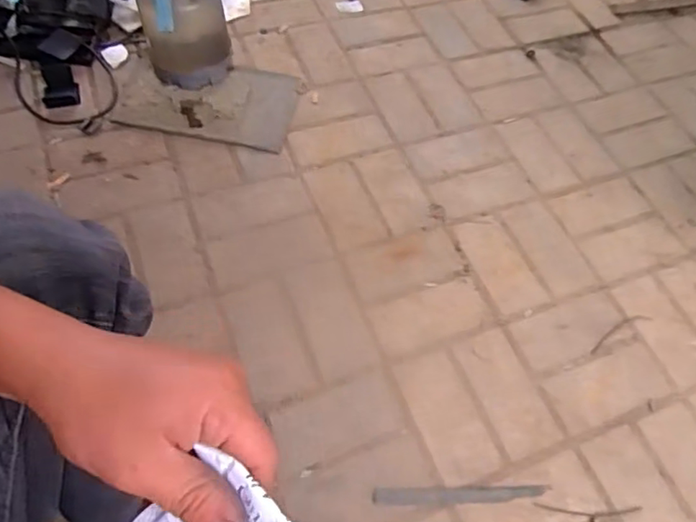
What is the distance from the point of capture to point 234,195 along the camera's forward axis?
38.63 inches

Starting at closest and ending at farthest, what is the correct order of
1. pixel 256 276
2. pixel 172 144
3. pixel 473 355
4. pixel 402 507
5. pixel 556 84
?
pixel 402 507 < pixel 473 355 < pixel 256 276 < pixel 172 144 < pixel 556 84

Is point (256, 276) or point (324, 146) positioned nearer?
point (256, 276)

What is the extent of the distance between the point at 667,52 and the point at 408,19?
59.0 centimetres

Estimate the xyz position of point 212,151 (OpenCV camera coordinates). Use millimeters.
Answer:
(-237, -194, 1025)

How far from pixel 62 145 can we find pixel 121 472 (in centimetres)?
92.1

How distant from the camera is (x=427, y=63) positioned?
3.900 feet

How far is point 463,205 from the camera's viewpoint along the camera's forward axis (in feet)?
3.197

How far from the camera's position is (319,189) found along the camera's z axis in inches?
39.15

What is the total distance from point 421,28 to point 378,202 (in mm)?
502

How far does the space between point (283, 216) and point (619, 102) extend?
74.1cm

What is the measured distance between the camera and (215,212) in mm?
957

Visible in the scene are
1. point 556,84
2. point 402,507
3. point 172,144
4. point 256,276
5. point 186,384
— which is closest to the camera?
point 186,384

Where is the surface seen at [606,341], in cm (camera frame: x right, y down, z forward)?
(40.4, 12.6, 84.5)

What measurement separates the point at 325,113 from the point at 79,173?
443 mm

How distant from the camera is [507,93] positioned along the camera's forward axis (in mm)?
1148

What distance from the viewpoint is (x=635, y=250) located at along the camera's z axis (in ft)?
3.073

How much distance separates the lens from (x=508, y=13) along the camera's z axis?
127.9 cm

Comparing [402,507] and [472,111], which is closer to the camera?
[402,507]

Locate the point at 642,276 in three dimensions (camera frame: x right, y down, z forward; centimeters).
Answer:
(49.7, 2.5, 90.9)

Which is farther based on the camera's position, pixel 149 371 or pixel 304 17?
pixel 304 17

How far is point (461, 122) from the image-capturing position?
1.096 m

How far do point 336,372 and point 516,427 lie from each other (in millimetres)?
267
